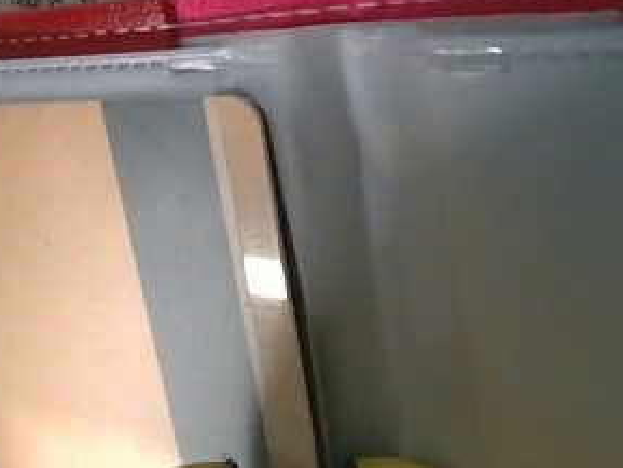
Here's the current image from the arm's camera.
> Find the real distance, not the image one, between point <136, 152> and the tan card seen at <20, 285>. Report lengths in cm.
2.9cm
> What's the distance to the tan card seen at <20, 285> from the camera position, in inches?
4.1in
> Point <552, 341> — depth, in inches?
2.9in
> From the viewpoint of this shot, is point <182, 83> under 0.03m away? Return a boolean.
False
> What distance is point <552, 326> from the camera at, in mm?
72mm
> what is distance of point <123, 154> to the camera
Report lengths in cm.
8.7cm
